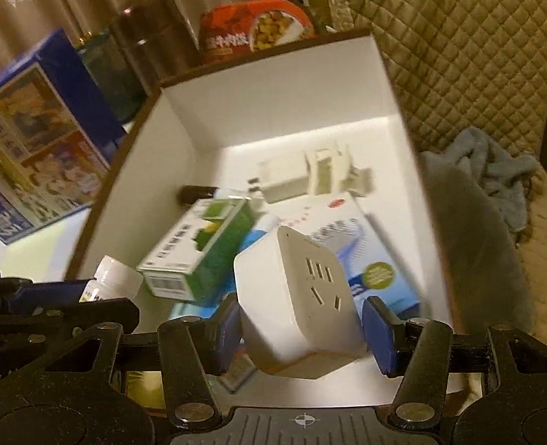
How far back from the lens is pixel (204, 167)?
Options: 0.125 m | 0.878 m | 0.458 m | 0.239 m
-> 0.458 m
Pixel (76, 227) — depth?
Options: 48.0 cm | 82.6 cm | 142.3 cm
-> 48.0 cm
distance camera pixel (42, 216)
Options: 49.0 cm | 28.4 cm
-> 49.0 cm
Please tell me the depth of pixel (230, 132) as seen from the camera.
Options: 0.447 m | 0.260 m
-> 0.447 m
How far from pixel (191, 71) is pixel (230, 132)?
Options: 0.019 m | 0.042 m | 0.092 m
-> 0.092 m
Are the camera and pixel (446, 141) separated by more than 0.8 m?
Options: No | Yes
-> No
